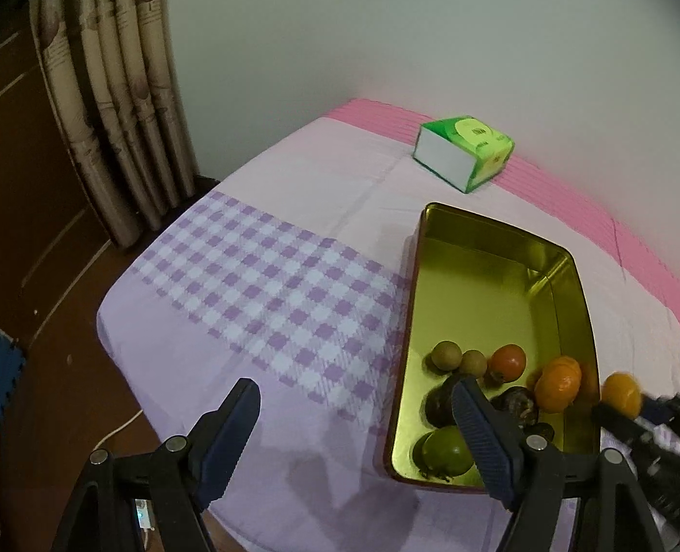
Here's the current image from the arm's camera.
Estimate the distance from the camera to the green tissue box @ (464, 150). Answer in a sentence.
In camera coordinates, the green tissue box @ (464, 150) has a depth of 33 cm.
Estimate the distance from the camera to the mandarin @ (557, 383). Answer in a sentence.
In camera coordinates, the mandarin @ (557, 383) has a depth of 17 cm.
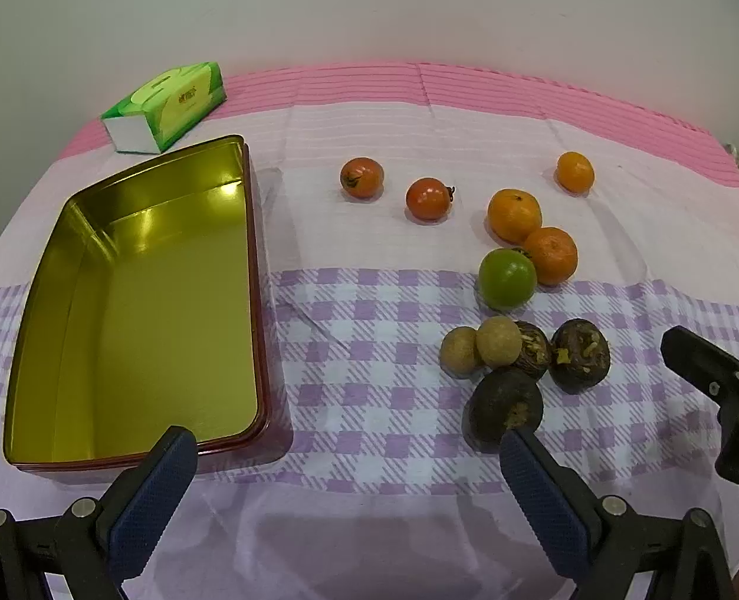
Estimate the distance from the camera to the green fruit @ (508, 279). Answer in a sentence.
In camera coordinates, the green fruit @ (508, 279) has a depth of 19 cm.
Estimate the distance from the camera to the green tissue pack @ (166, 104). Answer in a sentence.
In camera coordinates, the green tissue pack @ (166, 104) has a depth of 31 cm.
